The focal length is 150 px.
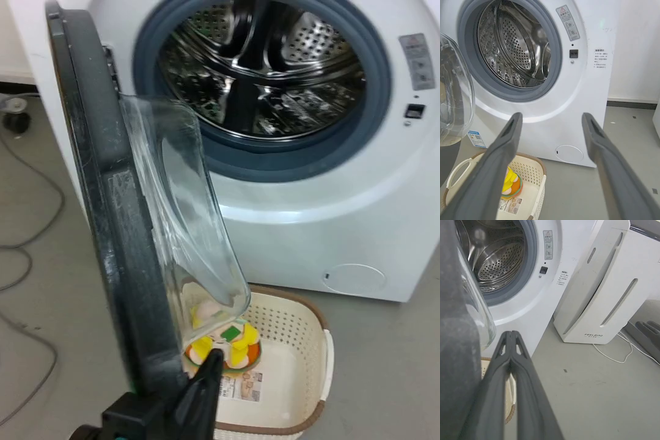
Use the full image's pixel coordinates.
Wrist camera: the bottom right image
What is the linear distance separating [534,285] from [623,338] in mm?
1140

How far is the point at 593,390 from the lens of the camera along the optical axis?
32.99 inches

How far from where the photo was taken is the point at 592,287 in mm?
840

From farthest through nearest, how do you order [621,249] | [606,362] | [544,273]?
[606,362] → [621,249] → [544,273]

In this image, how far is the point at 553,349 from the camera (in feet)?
3.117

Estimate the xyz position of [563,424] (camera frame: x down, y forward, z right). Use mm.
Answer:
(377, 623, 53)

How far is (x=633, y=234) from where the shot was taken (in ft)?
2.209

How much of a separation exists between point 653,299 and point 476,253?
55.01 inches

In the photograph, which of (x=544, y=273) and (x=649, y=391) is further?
(x=649, y=391)

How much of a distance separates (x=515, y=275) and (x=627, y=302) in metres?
0.685

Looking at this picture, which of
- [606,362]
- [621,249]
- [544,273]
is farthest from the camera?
[606,362]

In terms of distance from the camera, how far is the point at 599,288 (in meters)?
0.818

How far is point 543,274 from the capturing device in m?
0.490

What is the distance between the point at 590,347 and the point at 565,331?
22.2 centimetres

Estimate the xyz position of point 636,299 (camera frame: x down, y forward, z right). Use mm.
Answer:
(-167, 922, 463)

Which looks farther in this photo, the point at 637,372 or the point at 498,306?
the point at 637,372

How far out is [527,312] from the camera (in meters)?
0.547

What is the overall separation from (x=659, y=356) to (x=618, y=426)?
2.515ft

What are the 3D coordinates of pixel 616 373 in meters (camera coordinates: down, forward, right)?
(0.262, 1.012, 0.393)

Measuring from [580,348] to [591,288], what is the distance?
40.6 cm

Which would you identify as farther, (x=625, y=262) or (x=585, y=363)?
(x=585, y=363)

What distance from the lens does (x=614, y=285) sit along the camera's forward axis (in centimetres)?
80.8

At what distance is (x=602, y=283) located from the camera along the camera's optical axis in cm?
79.7
